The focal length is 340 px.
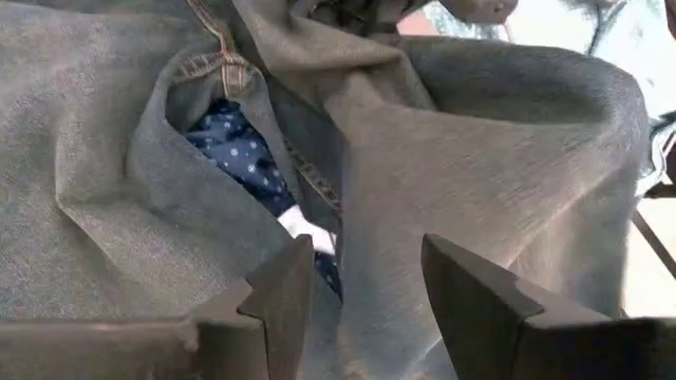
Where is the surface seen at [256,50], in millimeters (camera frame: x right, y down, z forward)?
(-57, -96, 229)

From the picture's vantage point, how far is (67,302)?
0.640 ft

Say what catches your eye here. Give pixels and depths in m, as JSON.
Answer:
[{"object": "jeans", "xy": [235, 149], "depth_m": 0.235}]

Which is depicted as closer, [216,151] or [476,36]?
[216,151]

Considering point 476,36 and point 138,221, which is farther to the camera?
point 476,36

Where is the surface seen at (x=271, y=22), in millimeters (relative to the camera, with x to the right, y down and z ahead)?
(-44, -108, 216)

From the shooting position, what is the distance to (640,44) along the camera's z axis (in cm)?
43.5

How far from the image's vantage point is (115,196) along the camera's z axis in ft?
0.711

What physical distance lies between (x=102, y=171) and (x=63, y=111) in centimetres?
3.8

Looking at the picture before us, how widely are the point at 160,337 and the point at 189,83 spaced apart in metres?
0.217

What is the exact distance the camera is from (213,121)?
230 millimetres

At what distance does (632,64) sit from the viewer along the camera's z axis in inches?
16.85

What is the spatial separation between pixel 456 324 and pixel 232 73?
0.207m

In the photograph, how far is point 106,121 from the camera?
19.9 cm

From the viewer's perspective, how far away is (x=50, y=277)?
195 millimetres

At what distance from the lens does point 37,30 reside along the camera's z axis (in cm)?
19.0

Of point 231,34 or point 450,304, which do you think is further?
point 231,34

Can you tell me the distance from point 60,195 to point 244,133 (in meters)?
0.112
